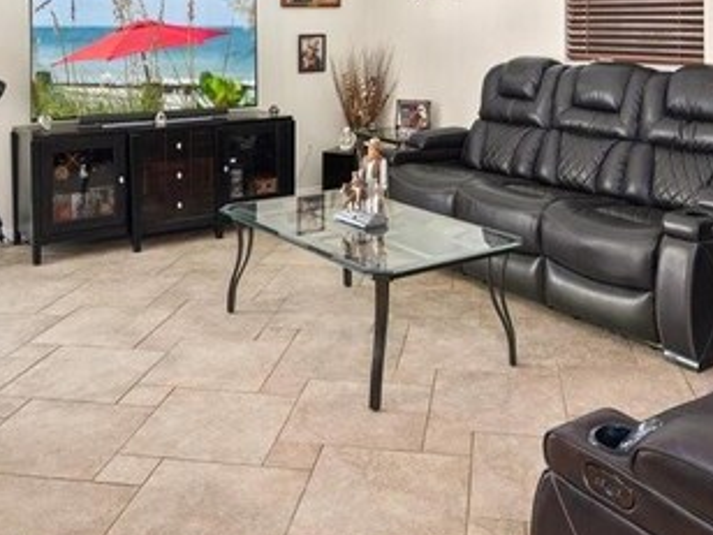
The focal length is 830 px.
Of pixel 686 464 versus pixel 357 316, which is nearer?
pixel 686 464

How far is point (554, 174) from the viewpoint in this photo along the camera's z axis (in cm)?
450

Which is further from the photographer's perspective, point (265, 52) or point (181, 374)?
point (265, 52)

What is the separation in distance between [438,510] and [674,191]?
225 centimetres

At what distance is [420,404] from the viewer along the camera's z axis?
309 centimetres

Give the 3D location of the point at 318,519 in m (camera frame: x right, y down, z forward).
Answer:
(-0.10, 0.68, 2.40)

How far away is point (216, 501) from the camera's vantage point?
2.50 m

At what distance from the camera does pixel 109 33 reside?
5094mm

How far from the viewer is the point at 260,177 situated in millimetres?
5743

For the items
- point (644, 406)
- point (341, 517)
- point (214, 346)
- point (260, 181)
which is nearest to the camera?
point (341, 517)

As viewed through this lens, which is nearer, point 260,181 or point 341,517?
point 341,517

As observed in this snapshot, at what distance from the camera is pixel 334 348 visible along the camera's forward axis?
3595 millimetres

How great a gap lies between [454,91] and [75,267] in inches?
108

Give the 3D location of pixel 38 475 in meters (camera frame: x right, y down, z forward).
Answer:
(-0.95, 0.61, 2.64)

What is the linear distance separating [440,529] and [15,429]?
4.94 ft

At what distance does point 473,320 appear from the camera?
393cm

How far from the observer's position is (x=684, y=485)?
1.34 m

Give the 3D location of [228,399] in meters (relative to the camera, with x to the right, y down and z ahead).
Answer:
(-0.46, 0.47, 3.14)

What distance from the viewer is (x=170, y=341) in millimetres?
3707

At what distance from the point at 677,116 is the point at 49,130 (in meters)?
3.50

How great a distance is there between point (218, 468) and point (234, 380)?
0.66m

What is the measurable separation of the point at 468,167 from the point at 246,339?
193cm

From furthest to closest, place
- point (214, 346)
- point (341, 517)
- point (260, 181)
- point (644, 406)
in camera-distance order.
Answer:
point (260, 181), point (214, 346), point (644, 406), point (341, 517)
